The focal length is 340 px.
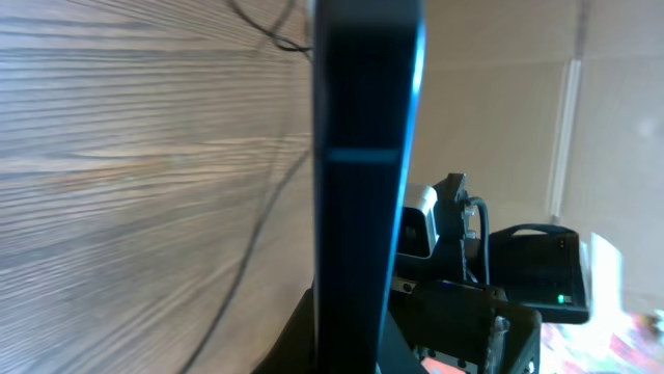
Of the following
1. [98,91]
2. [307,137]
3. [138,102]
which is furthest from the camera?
[307,137]

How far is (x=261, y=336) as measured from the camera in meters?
0.536

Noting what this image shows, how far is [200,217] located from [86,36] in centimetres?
21.3

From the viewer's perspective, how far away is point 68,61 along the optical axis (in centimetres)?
27.5

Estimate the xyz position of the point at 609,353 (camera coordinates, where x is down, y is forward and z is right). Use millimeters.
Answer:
(435, 875, 725)

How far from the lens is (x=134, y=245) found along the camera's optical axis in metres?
0.338

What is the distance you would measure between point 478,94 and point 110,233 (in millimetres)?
879

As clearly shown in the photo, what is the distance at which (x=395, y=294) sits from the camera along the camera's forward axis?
8.86 inches

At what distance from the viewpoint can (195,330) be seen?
1.369 feet

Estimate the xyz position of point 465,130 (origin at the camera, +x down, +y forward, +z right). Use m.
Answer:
(-0.157, 0.922, 0.363)

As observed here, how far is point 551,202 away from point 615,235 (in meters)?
0.158

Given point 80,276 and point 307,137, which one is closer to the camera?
point 80,276

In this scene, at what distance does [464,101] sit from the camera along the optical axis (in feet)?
2.987

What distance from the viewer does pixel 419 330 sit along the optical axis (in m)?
0.208

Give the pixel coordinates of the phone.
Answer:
(362, 156)

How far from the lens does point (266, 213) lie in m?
0.519

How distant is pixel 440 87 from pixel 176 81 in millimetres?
752

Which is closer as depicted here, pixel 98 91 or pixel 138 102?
pixel 98 91
